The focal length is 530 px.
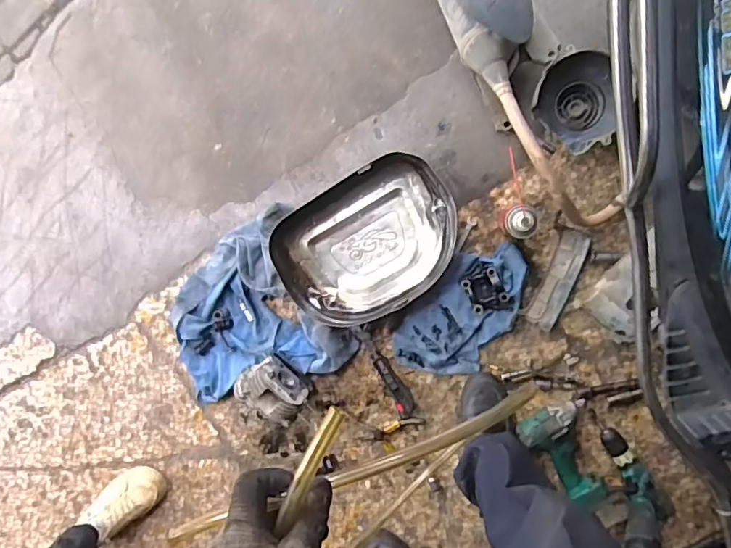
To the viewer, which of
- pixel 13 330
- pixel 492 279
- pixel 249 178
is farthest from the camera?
pixel 13 330

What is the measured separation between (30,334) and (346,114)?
35.59 inches

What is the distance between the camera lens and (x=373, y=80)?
1096 mm

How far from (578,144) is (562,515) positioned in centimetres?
65.5

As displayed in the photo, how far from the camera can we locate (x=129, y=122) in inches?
49.16

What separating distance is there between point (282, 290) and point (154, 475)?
1.757 ft

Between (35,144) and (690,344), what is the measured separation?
144.7 cm

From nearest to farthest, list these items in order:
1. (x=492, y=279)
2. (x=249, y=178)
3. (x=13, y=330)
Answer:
(x=492, y=279)
(x=249, y=178)
(x=13, y=330)

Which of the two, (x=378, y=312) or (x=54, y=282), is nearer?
(x=378, y=312)

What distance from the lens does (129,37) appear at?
1.290 meters

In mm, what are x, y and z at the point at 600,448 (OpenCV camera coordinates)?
(490, 364, 1091)

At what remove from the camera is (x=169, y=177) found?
119.7 centimetres

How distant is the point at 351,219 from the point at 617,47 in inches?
26.13

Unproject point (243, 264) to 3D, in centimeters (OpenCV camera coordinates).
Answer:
(-25.7, -2.1, 111.9)

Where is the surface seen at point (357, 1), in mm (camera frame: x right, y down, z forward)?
(-16, -576, 1113)

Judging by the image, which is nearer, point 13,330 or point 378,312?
point 378,312

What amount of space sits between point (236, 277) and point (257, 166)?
24.4cm

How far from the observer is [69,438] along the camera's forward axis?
4.146ft

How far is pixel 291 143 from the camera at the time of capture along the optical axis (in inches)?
44.45

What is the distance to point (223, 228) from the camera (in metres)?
1.153

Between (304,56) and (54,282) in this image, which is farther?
(54,282)

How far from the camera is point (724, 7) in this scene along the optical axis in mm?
390

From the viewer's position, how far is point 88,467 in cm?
125.4
